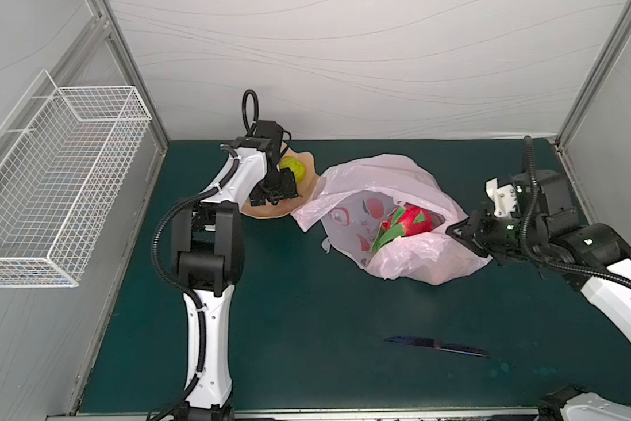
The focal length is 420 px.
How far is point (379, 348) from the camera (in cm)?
87.5
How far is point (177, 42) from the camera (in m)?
1.01
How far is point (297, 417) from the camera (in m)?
0.78
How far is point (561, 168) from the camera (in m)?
1.20
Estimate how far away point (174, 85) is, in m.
1.12
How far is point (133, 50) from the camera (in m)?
1.04
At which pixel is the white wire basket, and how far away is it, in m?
(78, 145), 0.787 m
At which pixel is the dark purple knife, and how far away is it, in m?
(422, 341), 0.873 m
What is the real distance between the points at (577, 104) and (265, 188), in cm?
89.0
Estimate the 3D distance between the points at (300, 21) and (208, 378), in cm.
75.8
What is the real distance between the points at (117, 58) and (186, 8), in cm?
22.4
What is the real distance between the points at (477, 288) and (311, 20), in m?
0.72
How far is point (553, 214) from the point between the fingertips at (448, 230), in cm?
22.2
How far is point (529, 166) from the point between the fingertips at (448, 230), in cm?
22.9
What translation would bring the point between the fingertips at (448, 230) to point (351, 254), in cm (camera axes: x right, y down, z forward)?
-17.6, 6.9, 14.6
